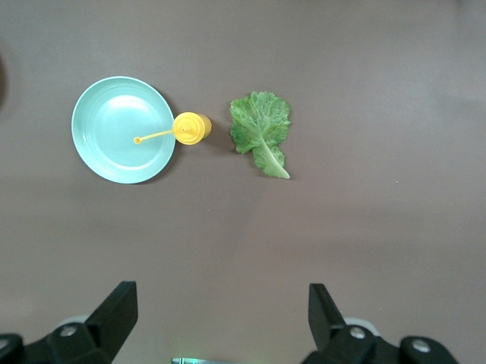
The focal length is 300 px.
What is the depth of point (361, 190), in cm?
58.3
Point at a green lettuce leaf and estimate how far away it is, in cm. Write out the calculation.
Location: (260, 124)
Edge pixels: (260, 92), (260, 167)
Size in the image = 167 - 92 = 75 px
Real size ≈ 14.0 cm
Distance = focal length * real size / size in the image = 300 * 14.0 / 75 = 56.0 cm
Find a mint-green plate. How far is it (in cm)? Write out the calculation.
Location: (120, 109)
Edge pixels: (123, 76), (123, 183)
Size in the image = 183 - 76 = 107 px
Real size ≈ 19.9 cm
Distance = focal length * real size / size in the image = 300 * 19.9 / 107 = 55.8 cm
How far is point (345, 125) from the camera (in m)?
0.560
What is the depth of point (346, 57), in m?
0.536
